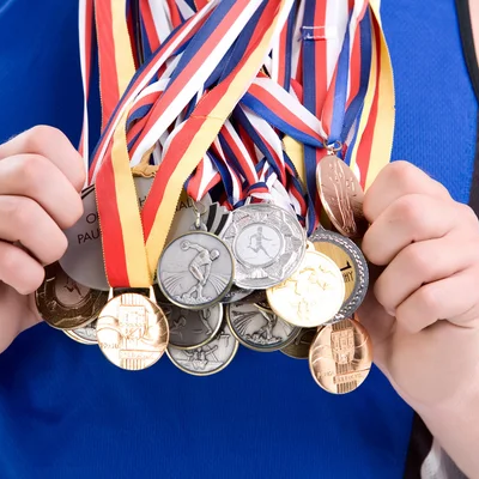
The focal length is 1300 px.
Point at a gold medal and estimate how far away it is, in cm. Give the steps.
Location: (309, 292)
Endpoints: (284, 319), (335, 264)
Apparent size = sqrt((335 - 284)^2 + (319 - 264)^2) = 75 px
True size ≈ 4.1 cm
Distance from the camera = focal length * true size / apparent size = 1300 * 4.1 / 75 = 71.1 cm
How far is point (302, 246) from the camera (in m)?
0.70
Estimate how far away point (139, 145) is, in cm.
75.6
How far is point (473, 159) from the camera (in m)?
0.87
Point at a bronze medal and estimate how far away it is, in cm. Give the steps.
Location: (341, 196)
Endpoints: (326, 156), (357, 237)
Apparent size = sqrt((357 - 326)^2 + (237 - 156)^2) = 87 px
True size ≈ 5.0 cm
Distance from the camera = focal length * true size / apparent size = 1300 * 5.0 / 87 = 74.7 cm
